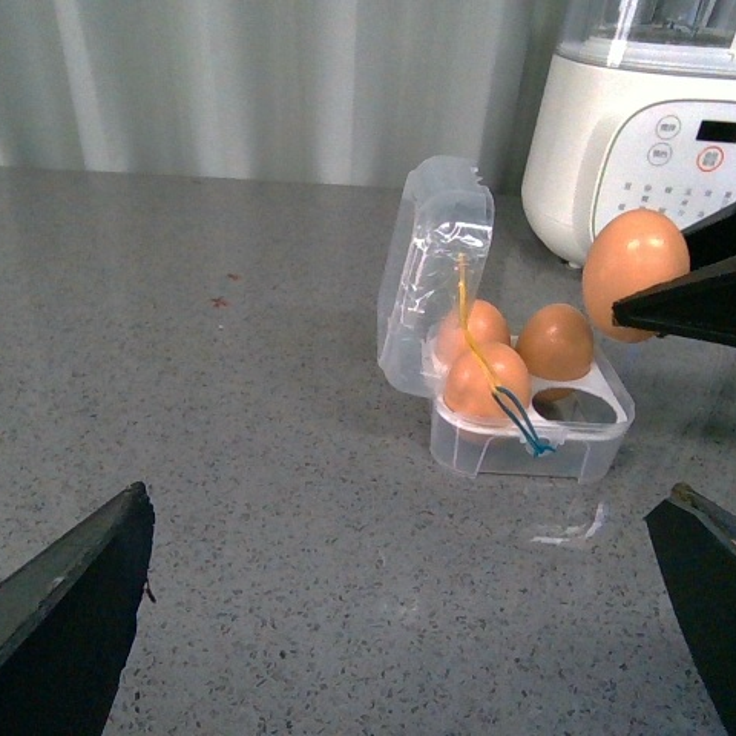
**Question:** If the camera turned toward the egg at (640, 252) and badly overshot, from which edge of the view would the egg at (640, 252) leave, left or right?
**Answer:** left

**Question:** If you stood in front of the camera facing into its lens, which hand would be on the side of the egg at (640, 252): right or left?
**Answer:** left

